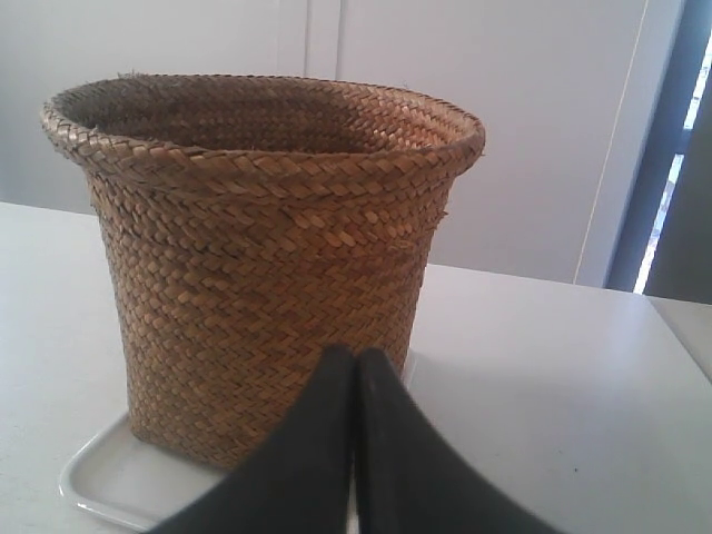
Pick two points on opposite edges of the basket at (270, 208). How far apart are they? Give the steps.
Actual size ≈ 19.9 cm
Edge pixels: (115, 288), (449, 190)
Size in the image = √((449 − 115)² + (288 − 190)²) = 348 px
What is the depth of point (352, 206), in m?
0.254
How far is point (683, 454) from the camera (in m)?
0.412
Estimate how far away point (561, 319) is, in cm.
60.2
